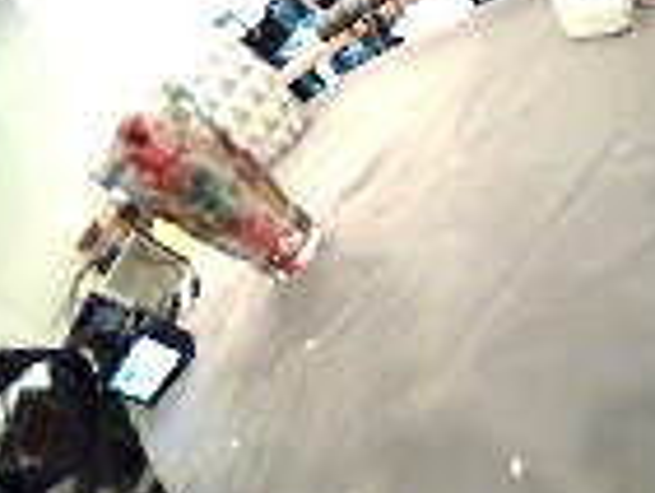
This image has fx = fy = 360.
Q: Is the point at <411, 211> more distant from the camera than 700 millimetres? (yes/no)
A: No
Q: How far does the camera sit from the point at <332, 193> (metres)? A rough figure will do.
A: About 0.57 metres
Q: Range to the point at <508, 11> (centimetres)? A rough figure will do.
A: About 62 centimetres
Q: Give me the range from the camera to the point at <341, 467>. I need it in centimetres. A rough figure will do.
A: About 23 centimetres
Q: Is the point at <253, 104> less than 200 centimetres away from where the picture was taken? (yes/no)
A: Yes
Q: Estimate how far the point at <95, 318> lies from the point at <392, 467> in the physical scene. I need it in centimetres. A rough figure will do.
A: About 65 centimetres
